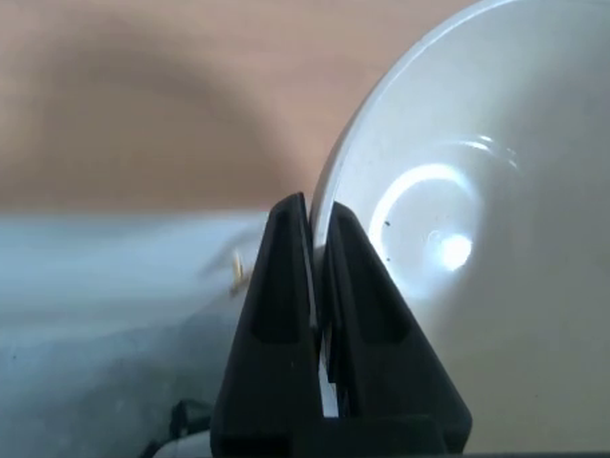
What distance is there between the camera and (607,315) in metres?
0.161

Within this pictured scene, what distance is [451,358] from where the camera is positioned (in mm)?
171

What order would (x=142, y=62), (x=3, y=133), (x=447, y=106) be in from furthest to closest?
(x=142, y=62), (x=3, y=133), (x=447, y=106)

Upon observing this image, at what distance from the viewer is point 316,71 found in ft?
1.081

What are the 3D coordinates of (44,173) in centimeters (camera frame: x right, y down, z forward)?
(-13.3, -2.8, 21.4)

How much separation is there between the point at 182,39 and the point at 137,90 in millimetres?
55

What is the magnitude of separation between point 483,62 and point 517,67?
1.4 cm

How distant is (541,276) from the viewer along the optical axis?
173mm

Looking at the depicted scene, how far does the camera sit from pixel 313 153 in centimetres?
29.8

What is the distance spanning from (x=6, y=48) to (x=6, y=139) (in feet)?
0.189

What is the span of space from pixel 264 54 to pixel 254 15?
36 millimetres

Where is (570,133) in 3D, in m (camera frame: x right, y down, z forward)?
(0.095, -0.034, 0.161)

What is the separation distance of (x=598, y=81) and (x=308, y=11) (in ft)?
0.846

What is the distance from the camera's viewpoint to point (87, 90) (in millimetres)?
241

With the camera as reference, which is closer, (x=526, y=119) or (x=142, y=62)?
(x=526, y=119)

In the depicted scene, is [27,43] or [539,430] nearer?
[539,430]

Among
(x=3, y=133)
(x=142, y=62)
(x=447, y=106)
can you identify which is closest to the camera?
(x=447, y=106)

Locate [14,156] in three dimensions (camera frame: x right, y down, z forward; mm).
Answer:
(-147, -37, 210)

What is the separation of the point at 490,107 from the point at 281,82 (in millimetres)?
184

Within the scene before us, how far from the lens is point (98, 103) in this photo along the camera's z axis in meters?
0.241

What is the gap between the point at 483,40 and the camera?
0.132 meters

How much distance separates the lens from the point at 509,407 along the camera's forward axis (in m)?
0.158

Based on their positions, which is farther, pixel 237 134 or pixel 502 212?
pixel 237 134
